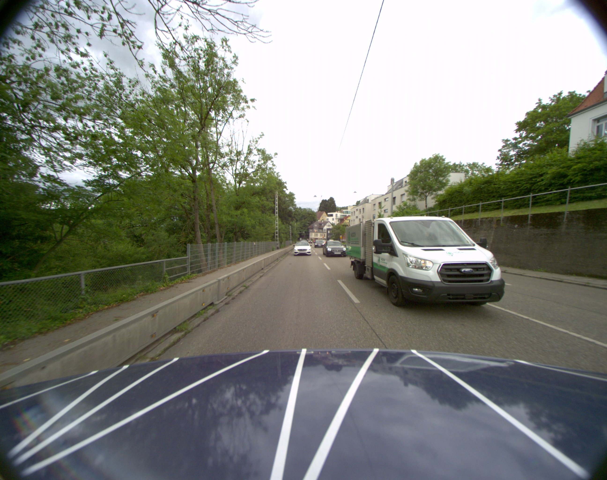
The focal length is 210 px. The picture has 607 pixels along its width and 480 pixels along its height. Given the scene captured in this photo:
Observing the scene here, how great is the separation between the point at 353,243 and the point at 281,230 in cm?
2959

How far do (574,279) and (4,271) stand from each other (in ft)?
60.0

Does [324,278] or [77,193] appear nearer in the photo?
[77,193]

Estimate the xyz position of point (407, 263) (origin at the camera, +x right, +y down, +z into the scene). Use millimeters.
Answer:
(2447, 501, 5095)

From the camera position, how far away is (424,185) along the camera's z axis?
2637cm

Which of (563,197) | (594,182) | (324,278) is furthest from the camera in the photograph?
(563,197)

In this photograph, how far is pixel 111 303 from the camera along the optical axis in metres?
4.95

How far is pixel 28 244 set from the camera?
190 inches

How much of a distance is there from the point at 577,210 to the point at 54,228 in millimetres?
19723

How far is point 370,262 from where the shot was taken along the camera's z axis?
6.52 meters

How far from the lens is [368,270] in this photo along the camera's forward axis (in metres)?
6.63

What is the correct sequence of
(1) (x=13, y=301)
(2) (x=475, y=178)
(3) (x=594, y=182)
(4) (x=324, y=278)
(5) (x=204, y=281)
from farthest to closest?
1. (2) (x=475, y=178)
2. (3) (x=594, y=182)
3. (4) (x=324, y=278)
4. (5) (x=204, y=281)
5. (1) (x=13, y=301)

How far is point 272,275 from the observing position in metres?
10.4

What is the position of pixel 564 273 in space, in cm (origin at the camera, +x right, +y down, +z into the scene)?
(1176, 141, 965)

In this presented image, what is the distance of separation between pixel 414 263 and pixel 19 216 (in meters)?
9.55

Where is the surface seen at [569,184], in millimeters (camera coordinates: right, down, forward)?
(14304, -3137, 11504)

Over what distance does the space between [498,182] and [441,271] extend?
17.4 m

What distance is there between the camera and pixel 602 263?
8.45 m

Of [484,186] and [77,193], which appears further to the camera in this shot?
[484,186]

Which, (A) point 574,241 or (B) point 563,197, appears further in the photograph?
(B) point 563,197

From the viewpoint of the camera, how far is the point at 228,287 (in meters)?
6.08

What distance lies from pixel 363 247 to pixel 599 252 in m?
10.5

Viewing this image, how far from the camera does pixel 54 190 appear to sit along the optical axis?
400cm
